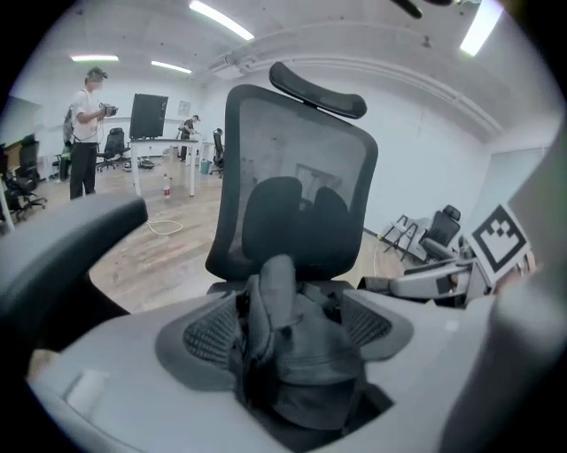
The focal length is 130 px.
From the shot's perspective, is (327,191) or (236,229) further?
(327,191)

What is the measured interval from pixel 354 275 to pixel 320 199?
1.133 meters

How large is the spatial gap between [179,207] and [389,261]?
112.20 inches

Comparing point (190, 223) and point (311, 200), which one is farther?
point (190, 223)

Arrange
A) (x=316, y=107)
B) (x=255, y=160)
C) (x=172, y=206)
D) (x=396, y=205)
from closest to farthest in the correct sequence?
1. (x=255, y=160)
2. (x=316, y=107)
3. (x=172, y=206)
4. (x=396, y=205)

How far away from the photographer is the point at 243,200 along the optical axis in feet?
1.002

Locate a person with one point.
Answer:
(85,133)

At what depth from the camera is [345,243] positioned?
41.5 centimetres

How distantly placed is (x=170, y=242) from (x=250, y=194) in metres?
1.055

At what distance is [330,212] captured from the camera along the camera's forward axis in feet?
1.270

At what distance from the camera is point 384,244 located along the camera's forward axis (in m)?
2.052

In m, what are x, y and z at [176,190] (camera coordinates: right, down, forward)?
(-1.716, -0.535, 1.721)

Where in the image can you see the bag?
[296, 355]

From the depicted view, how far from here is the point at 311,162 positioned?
13.90 inches

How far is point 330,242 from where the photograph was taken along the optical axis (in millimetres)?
405

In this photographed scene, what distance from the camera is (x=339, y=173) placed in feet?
1.256

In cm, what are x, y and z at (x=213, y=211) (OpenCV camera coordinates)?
(-87.8, -16.7, 150.7)

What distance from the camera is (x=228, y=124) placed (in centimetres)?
27.6

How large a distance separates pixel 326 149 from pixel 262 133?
19.3 centimetres
